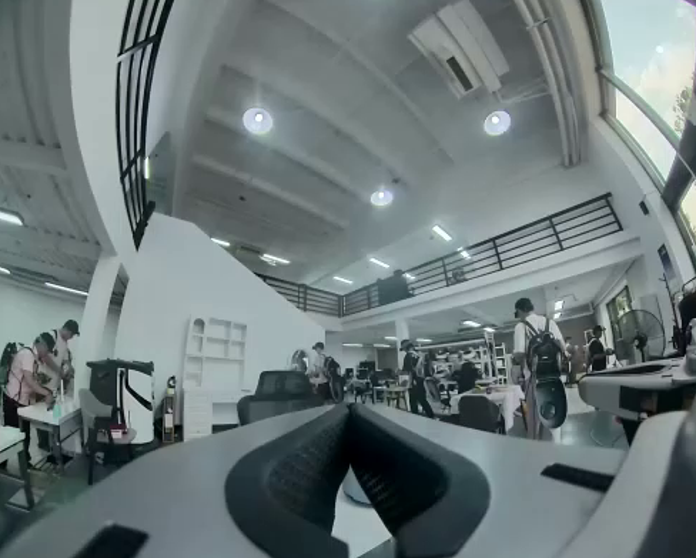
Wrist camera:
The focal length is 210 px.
Of the spot at (258,183) and the spot at (268,301), the more remote from the camera is the spot at (258,183).
The spot at (502,300) lies at roughly 16.1 feet from the camera.
The segment joining the spot at (211,226) and the spot at (502,300) has a length of 32.1 feet.
